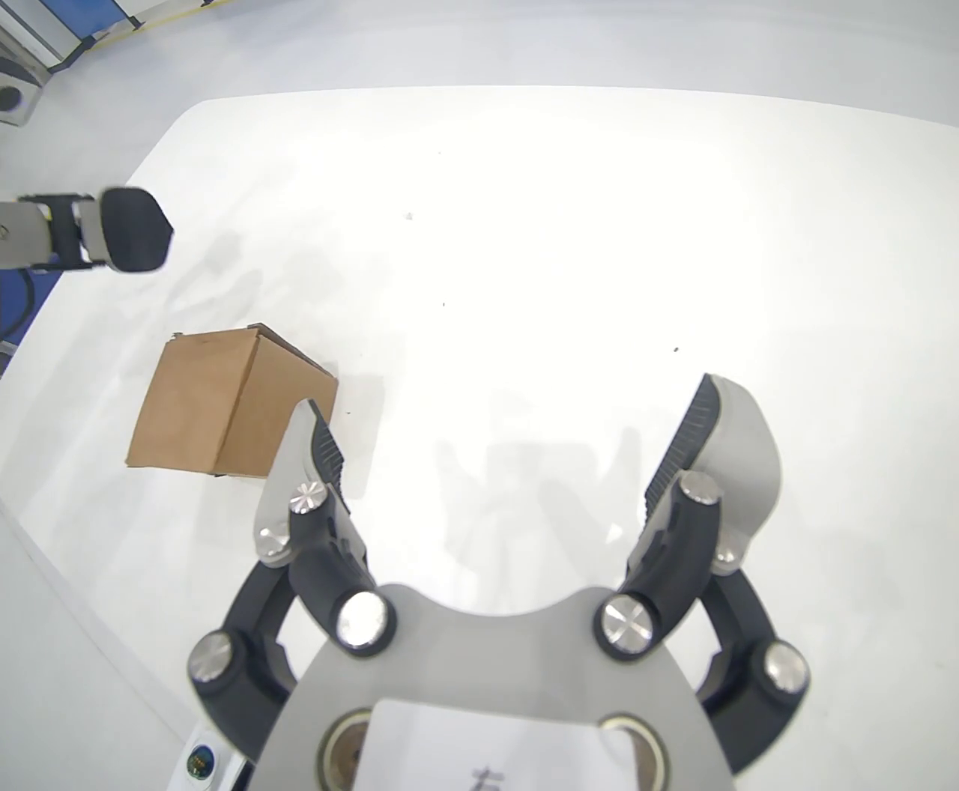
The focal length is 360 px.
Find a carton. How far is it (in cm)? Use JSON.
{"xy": [218, 404], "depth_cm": 18.7}
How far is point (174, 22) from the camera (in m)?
2.814
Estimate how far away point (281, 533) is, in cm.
7.5
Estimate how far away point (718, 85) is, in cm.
123.8
